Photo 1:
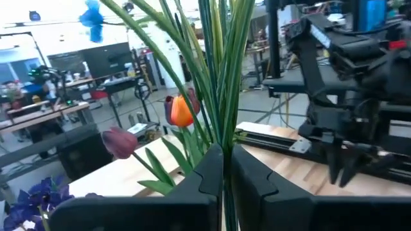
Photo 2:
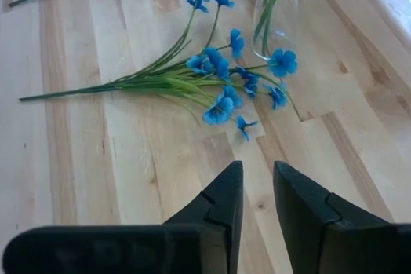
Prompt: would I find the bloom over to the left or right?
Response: Right.

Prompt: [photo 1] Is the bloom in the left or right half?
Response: Left.

